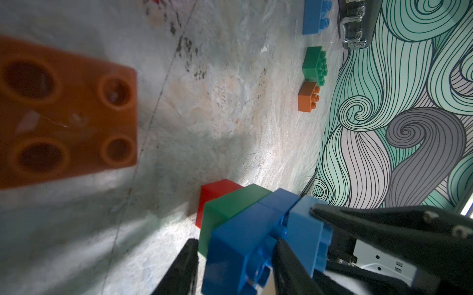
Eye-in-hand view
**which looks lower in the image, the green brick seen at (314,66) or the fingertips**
the fingertips

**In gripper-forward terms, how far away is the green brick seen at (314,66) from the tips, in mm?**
204 millimeters

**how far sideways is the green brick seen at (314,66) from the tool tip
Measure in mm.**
right 118 millimeters

